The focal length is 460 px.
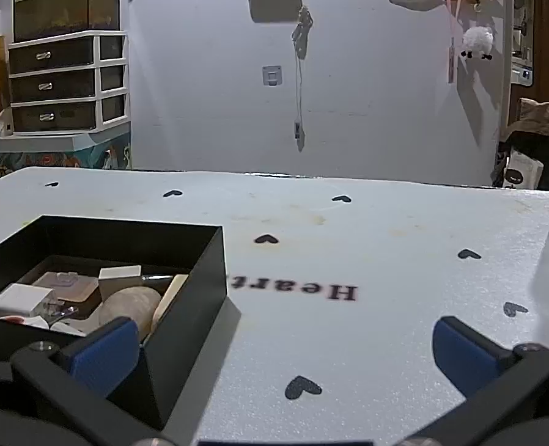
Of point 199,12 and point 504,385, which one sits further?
point 199,12

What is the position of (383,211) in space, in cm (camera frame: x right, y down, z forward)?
(14.7, -1.6, 60.7)

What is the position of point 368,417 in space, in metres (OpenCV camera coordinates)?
(0.060, 0.127, 0.273)

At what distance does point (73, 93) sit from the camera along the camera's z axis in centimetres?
116.7

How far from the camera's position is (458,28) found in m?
1.08

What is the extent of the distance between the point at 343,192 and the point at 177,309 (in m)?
0.43

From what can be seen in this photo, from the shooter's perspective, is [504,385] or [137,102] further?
[137,102]

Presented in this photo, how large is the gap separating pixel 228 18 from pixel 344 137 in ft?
1.60

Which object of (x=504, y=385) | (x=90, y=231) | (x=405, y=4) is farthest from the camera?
(x=405, y=4)

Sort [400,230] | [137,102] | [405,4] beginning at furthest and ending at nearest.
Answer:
1. [137,102]
2. [405,4]
3. [400,230]

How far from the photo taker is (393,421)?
0.27 m

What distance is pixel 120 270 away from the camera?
394 millimetres

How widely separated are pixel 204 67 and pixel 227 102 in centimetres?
12.7

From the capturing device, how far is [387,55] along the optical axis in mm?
1167

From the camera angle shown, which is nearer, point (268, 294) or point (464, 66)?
point (268, 294)

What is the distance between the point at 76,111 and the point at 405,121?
0.94 m

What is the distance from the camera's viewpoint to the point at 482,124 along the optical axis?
3.856ft

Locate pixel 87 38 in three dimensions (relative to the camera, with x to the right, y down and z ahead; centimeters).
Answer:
(-52.2, -50.3, 110.9)

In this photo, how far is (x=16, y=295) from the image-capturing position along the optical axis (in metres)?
0.35

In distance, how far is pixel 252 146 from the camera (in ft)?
4.42

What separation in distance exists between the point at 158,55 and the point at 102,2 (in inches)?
9.83

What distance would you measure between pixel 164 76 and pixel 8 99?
0.68 meters

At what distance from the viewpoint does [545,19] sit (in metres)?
2.66
